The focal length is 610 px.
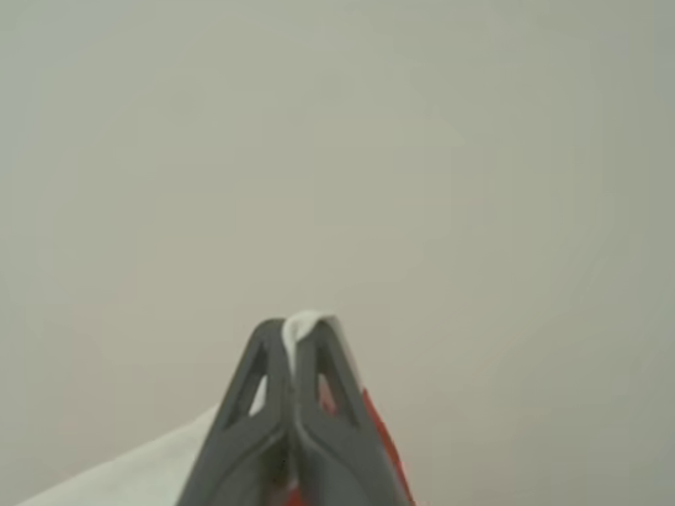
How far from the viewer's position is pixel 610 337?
331 millimetres

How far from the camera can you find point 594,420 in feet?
1.085

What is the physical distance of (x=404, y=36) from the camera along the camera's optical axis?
1.111ft

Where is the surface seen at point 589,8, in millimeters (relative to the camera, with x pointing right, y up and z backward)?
(127, 124, -311)

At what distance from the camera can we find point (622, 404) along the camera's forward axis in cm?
32.6

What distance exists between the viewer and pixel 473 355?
14.24 inches

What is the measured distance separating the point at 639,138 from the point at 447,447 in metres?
0.201

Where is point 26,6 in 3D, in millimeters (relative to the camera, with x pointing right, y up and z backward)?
(-189, 150, -361)

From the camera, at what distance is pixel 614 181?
32.0cm

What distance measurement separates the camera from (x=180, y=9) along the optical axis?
1.164 feet

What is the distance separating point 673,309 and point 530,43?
0.157 metres

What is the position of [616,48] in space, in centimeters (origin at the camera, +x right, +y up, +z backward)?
(14.0, 10.3, -30.9)

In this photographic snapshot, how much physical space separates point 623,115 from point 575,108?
23 millimetres

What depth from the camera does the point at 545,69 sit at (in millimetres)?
322

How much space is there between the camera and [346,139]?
0.367 meters

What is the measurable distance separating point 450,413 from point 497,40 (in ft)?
0.699
